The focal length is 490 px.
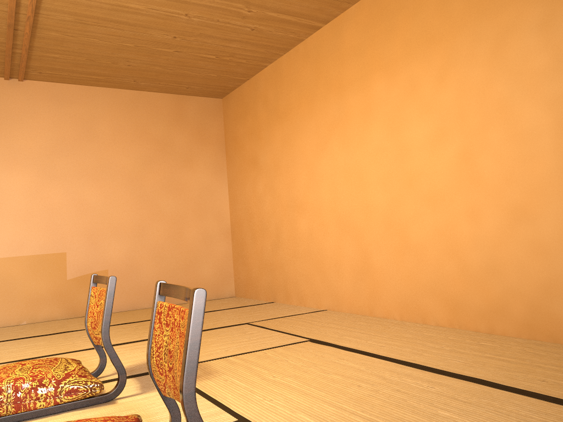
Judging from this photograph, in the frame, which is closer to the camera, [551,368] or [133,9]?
[551,368]

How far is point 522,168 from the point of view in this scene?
8.96 ft

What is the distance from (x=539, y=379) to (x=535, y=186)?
112 cm

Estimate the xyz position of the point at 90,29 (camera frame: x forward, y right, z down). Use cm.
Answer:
(402, -157, -158)

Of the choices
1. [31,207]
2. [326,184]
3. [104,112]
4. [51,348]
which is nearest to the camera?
[51,348]

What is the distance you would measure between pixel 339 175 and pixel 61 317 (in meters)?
3.23

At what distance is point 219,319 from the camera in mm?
4285

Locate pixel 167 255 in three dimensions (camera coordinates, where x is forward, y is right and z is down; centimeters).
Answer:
(567, -133, 40)

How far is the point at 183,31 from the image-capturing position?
13.7ft

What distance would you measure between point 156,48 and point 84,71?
0.94 m

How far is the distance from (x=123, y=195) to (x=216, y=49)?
1.97m

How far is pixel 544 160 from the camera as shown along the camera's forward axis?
8.61 ft

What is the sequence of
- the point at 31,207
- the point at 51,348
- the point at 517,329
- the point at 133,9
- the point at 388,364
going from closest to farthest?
the point at 388,364 → the point at 517,329 → the point at 51,348 → the point at 133,9 → the point at 31,207

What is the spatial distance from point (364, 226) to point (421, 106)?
105 centimetres

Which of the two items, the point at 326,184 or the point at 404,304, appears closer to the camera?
the point at 404,304

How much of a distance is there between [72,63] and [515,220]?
13.6 feet

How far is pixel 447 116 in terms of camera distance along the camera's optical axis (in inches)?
124

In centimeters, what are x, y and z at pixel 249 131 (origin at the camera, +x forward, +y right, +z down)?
(557, -37, -102)

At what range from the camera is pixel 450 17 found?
311cm

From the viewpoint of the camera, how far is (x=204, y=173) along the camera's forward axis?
5.98m

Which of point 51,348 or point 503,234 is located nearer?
point 503,234

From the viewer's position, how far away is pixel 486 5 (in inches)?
114

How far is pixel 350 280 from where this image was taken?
4.09 m
